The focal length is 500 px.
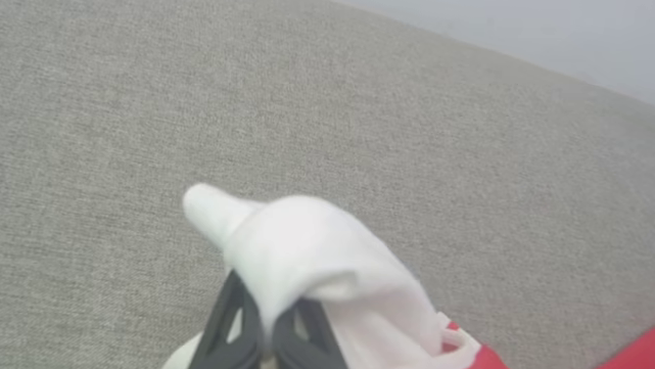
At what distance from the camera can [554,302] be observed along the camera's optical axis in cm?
24.0

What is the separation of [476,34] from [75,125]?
20.61 inches

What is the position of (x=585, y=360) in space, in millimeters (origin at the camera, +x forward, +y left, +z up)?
(223, -113, -78)

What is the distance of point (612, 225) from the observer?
0.302 meters

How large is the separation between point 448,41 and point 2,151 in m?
0.334

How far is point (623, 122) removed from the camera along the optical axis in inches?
16.59

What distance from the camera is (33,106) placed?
21.5cm

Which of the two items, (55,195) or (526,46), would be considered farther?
(526,46)

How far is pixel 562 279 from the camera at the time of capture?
0.254 meters

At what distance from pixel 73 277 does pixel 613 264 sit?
0.266 meters

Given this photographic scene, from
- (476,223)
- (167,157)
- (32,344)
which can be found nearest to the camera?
(32,344)

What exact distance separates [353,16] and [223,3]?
0.335 feet

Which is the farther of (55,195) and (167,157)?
(167,157)

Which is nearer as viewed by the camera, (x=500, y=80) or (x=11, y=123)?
(x=11, y=123)

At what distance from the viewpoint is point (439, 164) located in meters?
0.285

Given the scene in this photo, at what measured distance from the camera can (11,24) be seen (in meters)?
0.252

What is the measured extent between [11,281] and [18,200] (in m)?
0.036

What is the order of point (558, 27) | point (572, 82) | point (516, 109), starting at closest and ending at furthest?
point (516, 109) < point (572, 82) < point (558, 27)

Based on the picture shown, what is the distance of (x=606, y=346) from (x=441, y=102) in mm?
173

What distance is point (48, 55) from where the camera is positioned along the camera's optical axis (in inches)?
9.53

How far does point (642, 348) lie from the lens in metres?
0.236

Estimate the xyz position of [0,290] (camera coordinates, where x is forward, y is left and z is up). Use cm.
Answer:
(15.5, 10.9, -3.5)

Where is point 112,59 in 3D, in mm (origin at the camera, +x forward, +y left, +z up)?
(256, 110, 64)
